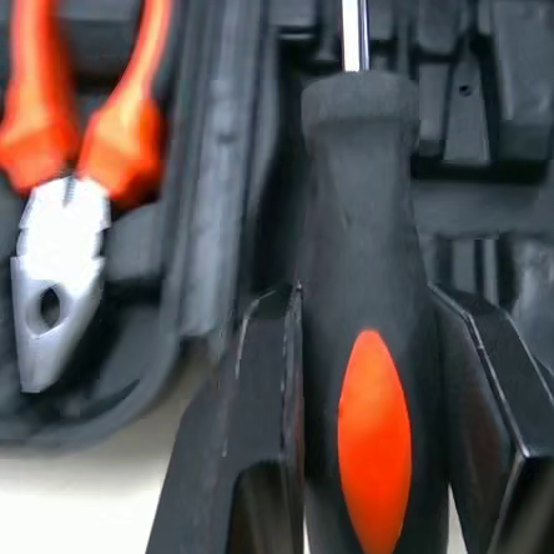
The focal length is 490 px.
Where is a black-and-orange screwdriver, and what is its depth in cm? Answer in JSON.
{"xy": [377, 479], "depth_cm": 6.8}
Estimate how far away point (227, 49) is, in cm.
12.0
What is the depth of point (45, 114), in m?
0.12
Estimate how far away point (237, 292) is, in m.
0.11
